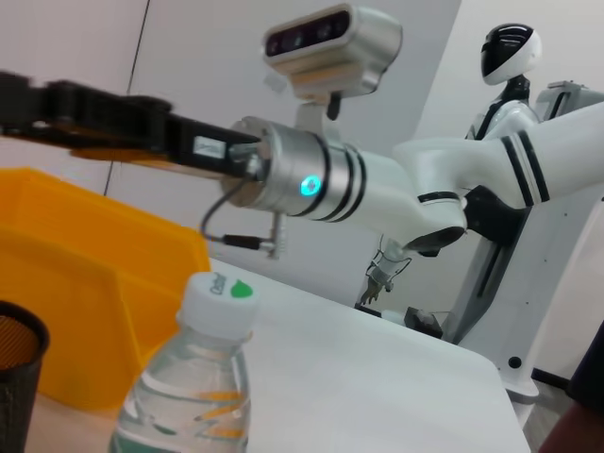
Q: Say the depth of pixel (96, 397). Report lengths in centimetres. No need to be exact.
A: roughly 41 cm
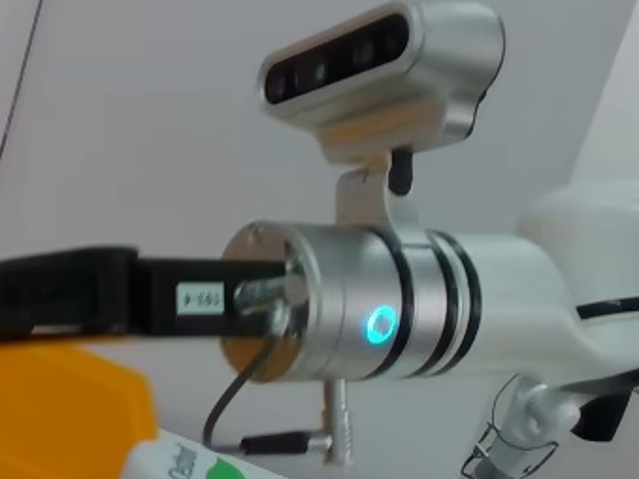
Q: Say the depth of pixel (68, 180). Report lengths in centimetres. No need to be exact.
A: roughly 86 cm
